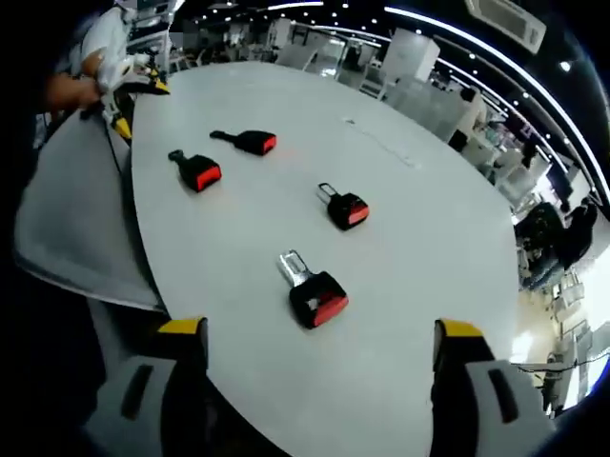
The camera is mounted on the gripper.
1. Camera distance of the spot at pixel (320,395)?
about 14.9 centimetres
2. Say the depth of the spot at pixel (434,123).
about 83.8 centimetres
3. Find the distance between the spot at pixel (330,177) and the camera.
about 35.0 centimetres
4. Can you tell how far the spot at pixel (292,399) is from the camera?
about 14.1 centimetres
